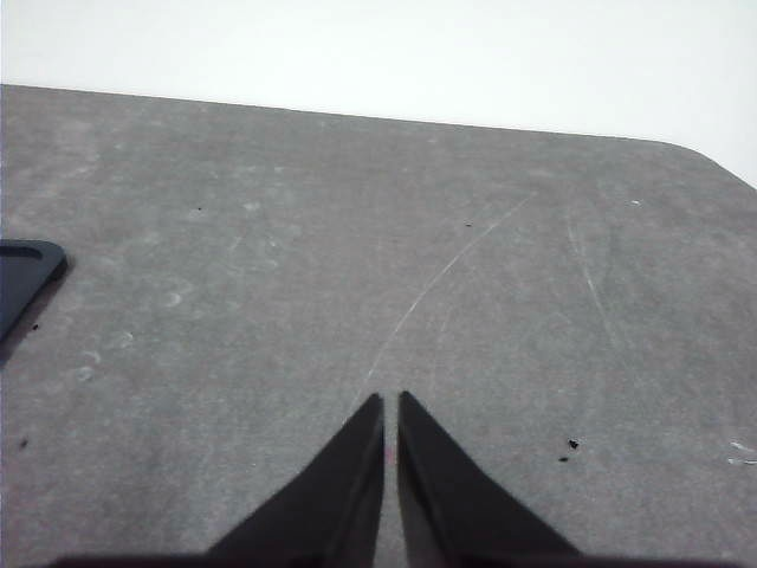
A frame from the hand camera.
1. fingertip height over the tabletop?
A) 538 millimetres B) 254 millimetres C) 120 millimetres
C
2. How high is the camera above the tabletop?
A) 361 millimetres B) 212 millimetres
B
